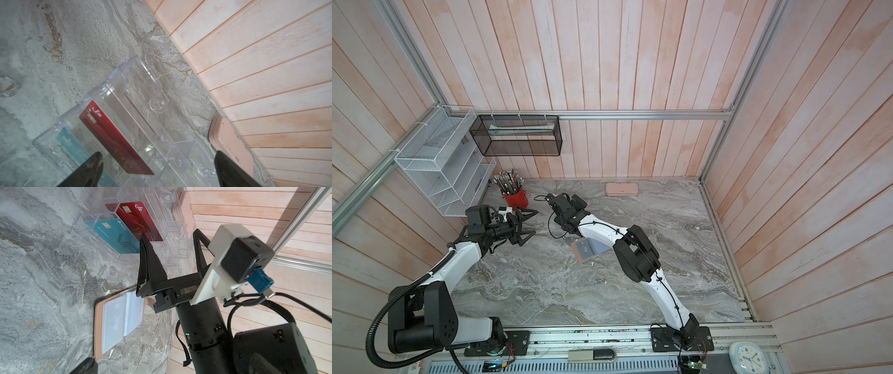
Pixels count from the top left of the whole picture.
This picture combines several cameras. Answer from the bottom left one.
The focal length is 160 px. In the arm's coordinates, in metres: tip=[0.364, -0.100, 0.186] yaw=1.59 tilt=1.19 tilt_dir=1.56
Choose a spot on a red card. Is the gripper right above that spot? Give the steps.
Red card: pixel (138, 220)
Spot straight below the gripper: (11, 296)
Error right in the image: about 0.135 m
Error up in the image: about 0.046 m
Image right, in the arm's axes = (cos(yaw), sin(yaw)) = (cos(1.59), sin(1.59)) = (-0.019, 1.000)
Image up, in the arm's axes = (-sin(yaw), cos(yaw)) = (-1.000, -0.019)
Move = error right * image right + error up * image up = 0.135 * (-0.019, 1.000) + 0.046 * (-1.000, -0.019) = (-0.049, 0.134) m
New position = tip + move = (0.364, -0.100) + (-0.049, 0.134) = (0.315, 0.034) m
Distance to move = sqrt((-0.049)^2 + 0.134^2) = 0.143 m
Lined up (within 0.02 m)? 0.143 >= 0.02, so no
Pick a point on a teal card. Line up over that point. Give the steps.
Teal card: pixel (114, 237)
Spot straight below the gripper: (11, 296)
Error right in the image: about 0.127 m
Error up in the image: about 0.022 m
Image right, in the arm's axes = (cos(yaw), sin(yaw)) = (cos(1.59), sin(1.59)) = (-0.019, 1.000)
Image up, in the arm's axes = (-sin(yaw), cos(yaw)) = (-1.000, -0.019)
Move = error right * image right + error up * image up = 0.127 * (-0.019, 1.000) + 0.022 * (-1.000, -0.019) = (-0.024, 0.127) m
New position = tip + move = (0.364, -0.100) + (-0.024, 0.127) = (0.340, 0.027) m
Distance to move = sqrt((-0.024)^2 + 0.127^2) = 0.129 m
Lined up before the move (within 0.02 m)? 0.129 >= 0.02, so no
